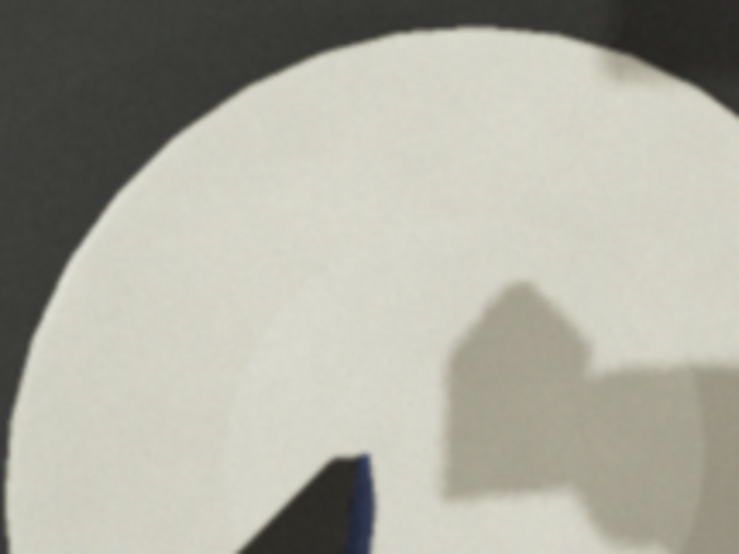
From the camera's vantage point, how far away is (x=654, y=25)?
0.890ft

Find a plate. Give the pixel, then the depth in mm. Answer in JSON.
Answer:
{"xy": [510, 400], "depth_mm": 279}

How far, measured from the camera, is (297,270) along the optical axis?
0.27 meters

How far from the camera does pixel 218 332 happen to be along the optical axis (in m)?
0.27

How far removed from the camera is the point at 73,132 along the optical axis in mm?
272
